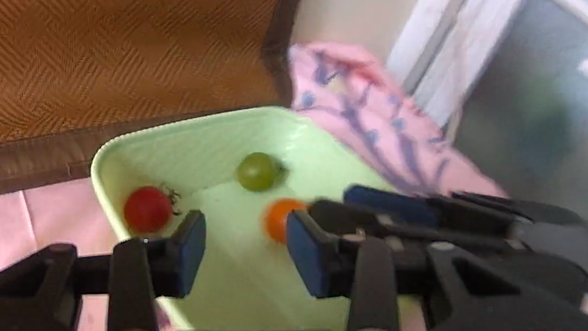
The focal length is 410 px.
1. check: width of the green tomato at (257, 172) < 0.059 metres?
yep
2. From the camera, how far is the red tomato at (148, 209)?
about 0.224 metres
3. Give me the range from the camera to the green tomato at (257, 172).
about 0.280 metres
